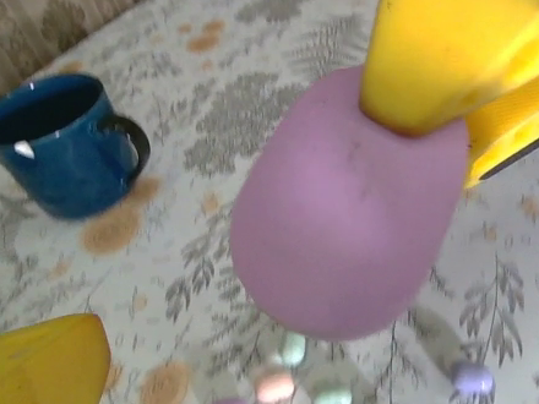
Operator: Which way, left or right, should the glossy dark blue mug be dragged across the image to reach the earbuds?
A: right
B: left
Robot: A
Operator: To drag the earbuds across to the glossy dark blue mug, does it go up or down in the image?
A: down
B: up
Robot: B
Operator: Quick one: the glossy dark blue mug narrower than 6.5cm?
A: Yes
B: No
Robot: B
